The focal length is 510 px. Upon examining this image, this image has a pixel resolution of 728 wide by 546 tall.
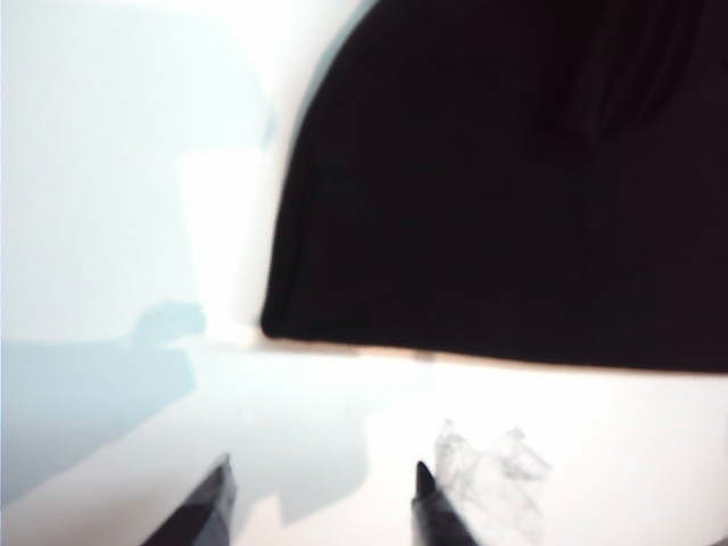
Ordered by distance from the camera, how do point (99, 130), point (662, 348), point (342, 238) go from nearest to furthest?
point (99, 130) → point (342, 238) → point (662, 348)

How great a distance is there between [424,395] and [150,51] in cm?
12.9

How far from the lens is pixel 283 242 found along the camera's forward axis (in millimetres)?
136

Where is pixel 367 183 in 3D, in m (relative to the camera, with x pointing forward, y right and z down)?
(0.147, -0.002, -0.026)

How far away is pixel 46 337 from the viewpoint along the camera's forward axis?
0.351ft

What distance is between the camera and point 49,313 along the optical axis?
0.107 metres

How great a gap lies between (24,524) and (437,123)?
146 mm

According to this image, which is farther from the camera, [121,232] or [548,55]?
[548,55]

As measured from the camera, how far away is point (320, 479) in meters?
0.155

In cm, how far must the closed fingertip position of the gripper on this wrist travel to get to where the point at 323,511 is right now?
7.3

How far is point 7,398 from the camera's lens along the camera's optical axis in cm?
10.5

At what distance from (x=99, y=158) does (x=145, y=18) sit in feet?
0.099

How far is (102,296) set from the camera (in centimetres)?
11.2

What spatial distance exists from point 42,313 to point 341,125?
0.272 feet

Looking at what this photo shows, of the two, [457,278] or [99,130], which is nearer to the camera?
[99,130]

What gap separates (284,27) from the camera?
0.124 metres

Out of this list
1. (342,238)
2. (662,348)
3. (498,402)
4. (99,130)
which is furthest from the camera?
(662,348)

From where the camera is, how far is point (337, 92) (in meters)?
0.136

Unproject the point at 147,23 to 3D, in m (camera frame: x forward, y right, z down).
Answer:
(0.107, -0.047, -0.052)

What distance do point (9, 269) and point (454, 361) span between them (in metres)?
0.133

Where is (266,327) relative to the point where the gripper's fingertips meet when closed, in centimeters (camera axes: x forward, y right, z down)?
(4.2, -1.9, -2.4)

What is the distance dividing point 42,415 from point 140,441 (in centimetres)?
2.2

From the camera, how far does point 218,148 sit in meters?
0.120

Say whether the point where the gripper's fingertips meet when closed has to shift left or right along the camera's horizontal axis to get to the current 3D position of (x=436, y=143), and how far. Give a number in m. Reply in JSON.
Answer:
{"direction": "right", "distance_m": 0.029}

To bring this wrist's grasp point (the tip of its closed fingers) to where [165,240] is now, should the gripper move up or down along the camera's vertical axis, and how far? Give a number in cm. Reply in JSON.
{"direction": "up", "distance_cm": 4.6}

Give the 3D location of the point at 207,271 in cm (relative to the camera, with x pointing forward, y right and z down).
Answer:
(12.4, -4.0, -0.1)
